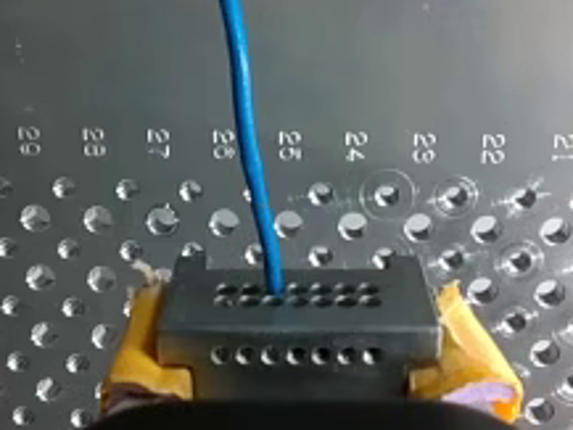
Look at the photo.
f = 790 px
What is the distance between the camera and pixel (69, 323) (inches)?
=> 10.2 inches
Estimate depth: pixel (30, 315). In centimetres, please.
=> 26.0 centimetres
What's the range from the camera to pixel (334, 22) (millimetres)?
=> 226 millimetres
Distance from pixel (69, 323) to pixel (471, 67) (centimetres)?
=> 14.9 centimetres
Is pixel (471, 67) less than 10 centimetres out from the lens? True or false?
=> false
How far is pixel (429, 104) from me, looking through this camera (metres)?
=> 0.231 metres
